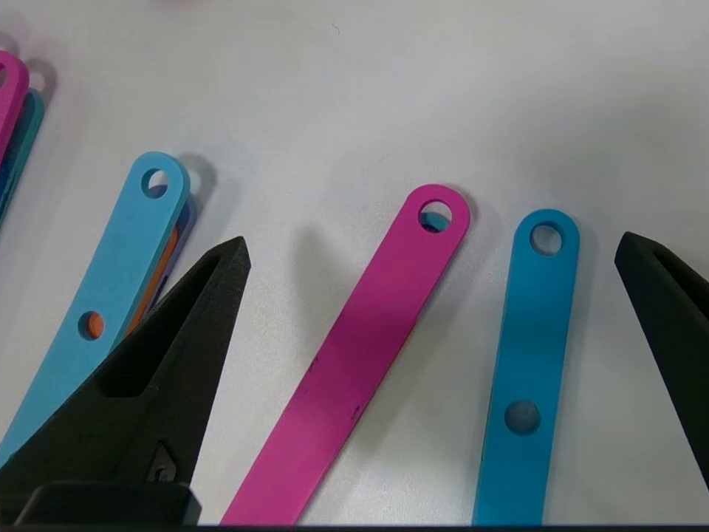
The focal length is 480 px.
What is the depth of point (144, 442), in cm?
7.4
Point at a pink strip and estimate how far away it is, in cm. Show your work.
Position in the image: (367, 337)
Opposite edges: (321, 347), (380, 381)
Apparent span = sqrt((380 - 321)^2 + (381 - 347)^2) = 68 px
Actual span: about 2.0 cm
Distance = focal length * actual span / apparent span = 480 * 2.0 / 68 = 14.1 cm
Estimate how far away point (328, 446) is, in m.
0.136
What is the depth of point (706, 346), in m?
0.087
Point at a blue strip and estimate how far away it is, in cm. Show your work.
Position in the image: (541, 278)
Opposite edges: (496, 365), (561, 374)
Apparent span = sqrt((561 - 496)^2 + (374 - 365)^2) = 66 px
Actual span: about 1.8 cm
Distance = focal length * actual span / apparent span = 480 * 1.8 / 66 = 13.1 cm
